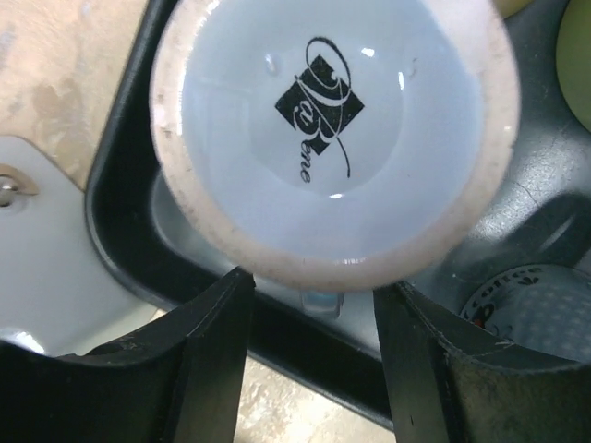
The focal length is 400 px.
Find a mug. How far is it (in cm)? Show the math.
Position in the image: (271, 77)
Opposite edges: (155, 146), (510, 146)
Size in the image = 510 - 155 = 355 px
True size ≈ 6.6 cm
Depth = focal length × true size / size in the image = 400 × 6.6 / 355 = 7.4 cm
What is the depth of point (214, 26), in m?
0.073
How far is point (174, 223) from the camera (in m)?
0.182
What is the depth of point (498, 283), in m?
0.164
